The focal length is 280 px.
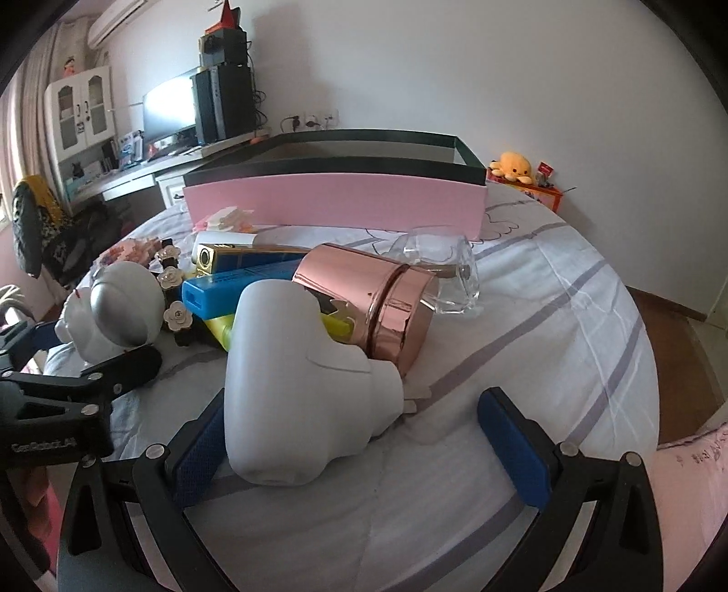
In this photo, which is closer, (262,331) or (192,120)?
(262,331)

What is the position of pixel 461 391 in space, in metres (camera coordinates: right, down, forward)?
(0.042, 0.032, 0.106)

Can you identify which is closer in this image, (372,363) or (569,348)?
(372,363)

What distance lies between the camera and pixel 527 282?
0.524 feet

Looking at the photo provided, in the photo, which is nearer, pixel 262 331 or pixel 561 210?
pixel 262 331

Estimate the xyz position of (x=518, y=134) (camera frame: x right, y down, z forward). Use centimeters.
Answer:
(73.3, -81.2, 93.9)

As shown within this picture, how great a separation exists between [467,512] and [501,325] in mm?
94

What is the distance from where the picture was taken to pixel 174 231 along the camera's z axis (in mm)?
244

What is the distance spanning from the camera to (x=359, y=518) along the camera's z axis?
71 millimetres

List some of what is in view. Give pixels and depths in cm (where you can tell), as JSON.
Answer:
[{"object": "rose-gold cylinder", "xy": [377, 301], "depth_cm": 10.0}, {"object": "clear glass bottle", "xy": [445, 269]}]

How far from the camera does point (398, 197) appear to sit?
19.5 cm

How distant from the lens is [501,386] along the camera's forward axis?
0.345 feet

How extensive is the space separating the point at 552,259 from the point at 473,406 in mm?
159

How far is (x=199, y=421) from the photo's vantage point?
0.08 meters

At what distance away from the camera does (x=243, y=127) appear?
101.3 cm

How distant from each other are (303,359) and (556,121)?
59.04 inches

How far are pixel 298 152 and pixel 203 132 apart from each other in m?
0.93

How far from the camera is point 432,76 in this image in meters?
0.87
